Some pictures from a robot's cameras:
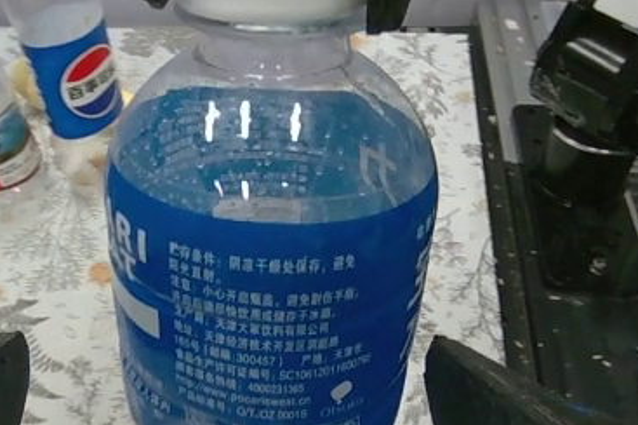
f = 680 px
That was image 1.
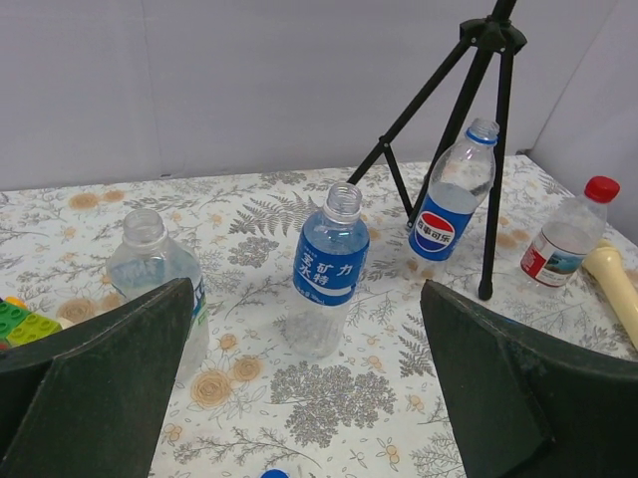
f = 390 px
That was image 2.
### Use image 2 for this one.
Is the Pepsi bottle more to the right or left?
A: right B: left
A

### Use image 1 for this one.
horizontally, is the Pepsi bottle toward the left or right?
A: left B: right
A

